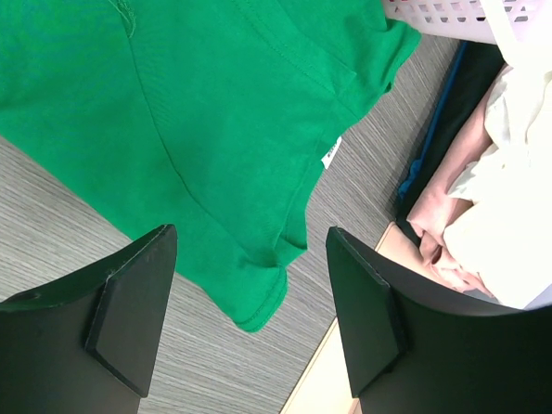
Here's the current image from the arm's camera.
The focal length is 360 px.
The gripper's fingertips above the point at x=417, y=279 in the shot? Yes.
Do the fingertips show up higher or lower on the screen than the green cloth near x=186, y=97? Lower.
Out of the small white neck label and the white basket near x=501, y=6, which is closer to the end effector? The small white neck label.
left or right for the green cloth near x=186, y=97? Left.
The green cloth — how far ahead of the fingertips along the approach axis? 97 millimeters.
